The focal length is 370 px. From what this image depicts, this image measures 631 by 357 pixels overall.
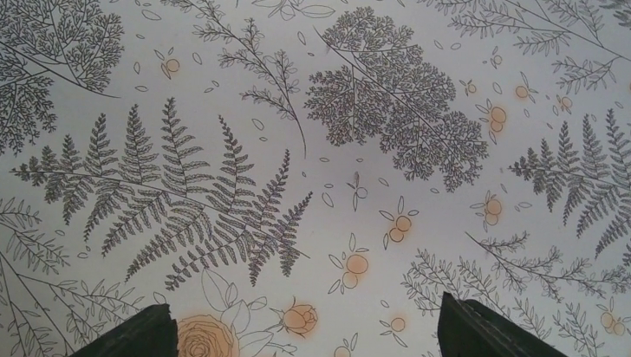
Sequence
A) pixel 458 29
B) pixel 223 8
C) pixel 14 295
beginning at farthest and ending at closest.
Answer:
1. pixel 458 29
2. pixel 223 8
3. pixel 14 295

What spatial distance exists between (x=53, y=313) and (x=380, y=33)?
0.243m

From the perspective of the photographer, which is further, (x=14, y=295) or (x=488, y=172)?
(x=488, y=172)

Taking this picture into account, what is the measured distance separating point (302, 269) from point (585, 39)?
249mm

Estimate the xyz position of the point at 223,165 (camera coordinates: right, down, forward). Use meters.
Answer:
(-0.052, -0.007, 0.210)

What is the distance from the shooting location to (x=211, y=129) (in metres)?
0.211

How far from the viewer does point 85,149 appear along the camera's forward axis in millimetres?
198

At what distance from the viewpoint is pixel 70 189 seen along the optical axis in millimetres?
194

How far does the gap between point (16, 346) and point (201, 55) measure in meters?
0.181

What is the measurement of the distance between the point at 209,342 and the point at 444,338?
14.4cm

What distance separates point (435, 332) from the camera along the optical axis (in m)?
0.218

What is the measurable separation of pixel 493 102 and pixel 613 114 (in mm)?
90

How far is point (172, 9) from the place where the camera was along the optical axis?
8.51 inches

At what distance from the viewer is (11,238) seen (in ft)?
0.612

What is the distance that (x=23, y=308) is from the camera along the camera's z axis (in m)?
0.183

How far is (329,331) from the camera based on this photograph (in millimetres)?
208

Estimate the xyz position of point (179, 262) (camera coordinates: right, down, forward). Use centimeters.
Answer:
(-7.4, 4.6, 19.9)

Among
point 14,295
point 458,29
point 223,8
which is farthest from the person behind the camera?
point 458,29

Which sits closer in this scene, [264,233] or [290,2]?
[264,233]

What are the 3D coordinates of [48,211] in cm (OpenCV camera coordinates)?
(-14.1, 1.8, 19.1)

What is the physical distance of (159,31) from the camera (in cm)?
21.3

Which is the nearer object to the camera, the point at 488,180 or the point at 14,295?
the point at 14,295

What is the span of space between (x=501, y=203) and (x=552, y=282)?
0.060m
